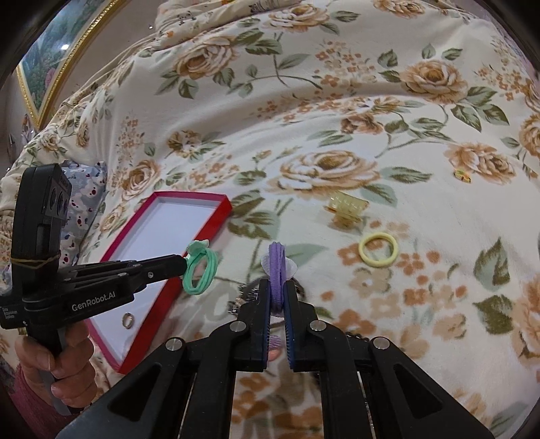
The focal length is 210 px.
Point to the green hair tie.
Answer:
(198, 270)

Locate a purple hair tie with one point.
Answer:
[277, 270]

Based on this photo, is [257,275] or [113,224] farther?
[113,224]

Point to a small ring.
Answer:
(127, 320)

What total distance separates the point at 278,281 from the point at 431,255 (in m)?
0.150

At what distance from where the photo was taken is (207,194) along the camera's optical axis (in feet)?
1.025

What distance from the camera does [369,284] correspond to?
0.547 ft

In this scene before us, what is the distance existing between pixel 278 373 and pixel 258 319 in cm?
9.8

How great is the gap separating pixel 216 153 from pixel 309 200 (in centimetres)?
30.8

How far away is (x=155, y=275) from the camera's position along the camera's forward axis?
14.8cm

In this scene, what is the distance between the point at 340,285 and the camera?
0.178 metres

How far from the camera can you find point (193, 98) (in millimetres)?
428

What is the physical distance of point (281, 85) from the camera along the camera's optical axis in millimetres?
396

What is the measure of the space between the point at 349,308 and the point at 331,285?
0.095 feet

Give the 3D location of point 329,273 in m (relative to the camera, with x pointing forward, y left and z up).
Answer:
(0.190, -0.053, -0.039)

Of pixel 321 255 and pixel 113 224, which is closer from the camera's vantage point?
pixel 321 255

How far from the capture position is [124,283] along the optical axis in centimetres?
10.6

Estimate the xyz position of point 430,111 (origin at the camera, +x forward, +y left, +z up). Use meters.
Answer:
(0.297, -0.341, 0.262)

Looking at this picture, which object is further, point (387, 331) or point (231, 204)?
point (231, 204)

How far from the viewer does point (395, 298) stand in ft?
0.488
